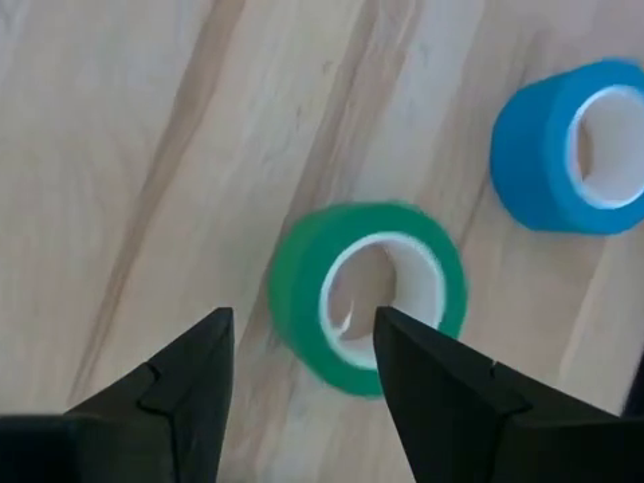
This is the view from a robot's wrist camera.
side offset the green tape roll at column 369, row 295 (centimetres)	right: 2.9
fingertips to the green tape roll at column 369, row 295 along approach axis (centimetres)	4.8
